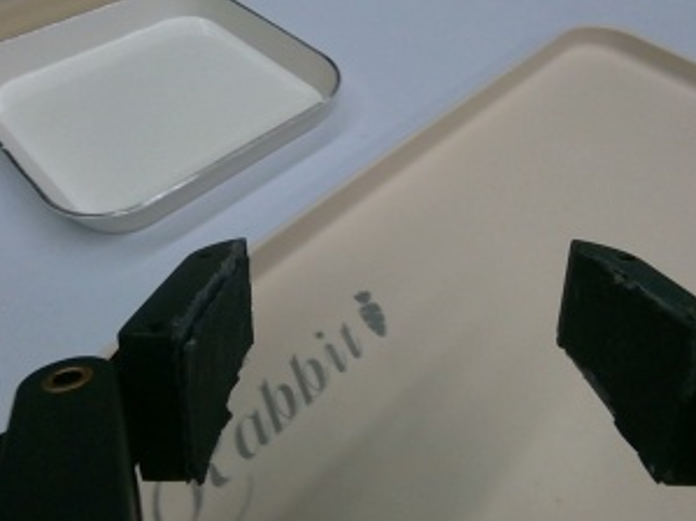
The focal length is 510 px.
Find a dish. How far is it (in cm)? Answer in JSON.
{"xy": [150, 103], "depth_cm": 27.5}
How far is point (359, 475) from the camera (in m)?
0.16
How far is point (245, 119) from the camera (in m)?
0.27
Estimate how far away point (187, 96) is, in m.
0.28
